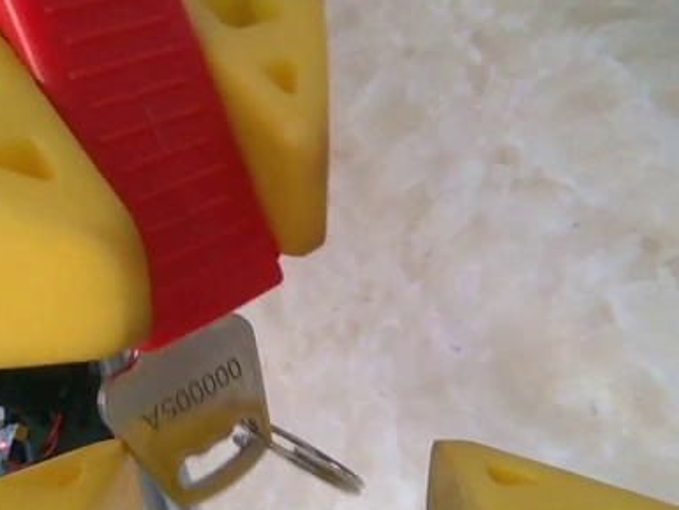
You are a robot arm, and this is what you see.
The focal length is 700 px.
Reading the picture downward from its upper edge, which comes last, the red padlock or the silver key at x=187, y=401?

the silver key

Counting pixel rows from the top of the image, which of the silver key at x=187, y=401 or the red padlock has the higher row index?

the silver key

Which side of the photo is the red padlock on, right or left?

left

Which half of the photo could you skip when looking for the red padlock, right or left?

right

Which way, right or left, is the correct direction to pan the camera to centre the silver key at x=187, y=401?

left

